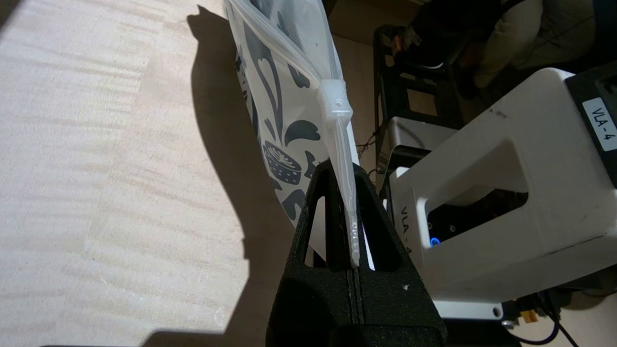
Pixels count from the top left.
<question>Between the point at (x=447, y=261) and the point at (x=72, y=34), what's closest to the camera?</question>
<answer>the point at (x=72, y=34)</answer>
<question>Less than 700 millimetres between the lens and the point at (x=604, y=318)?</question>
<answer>no</answer>
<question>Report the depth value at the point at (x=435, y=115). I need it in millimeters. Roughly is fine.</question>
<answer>531 millimetres</answer>
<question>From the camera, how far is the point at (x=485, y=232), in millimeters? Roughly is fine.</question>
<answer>287 millimetres</answer>
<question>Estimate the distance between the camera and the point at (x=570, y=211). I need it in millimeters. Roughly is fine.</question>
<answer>218 millimetres</answer>
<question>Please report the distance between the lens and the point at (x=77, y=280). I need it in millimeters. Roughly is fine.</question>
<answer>153 millimetres</answer>
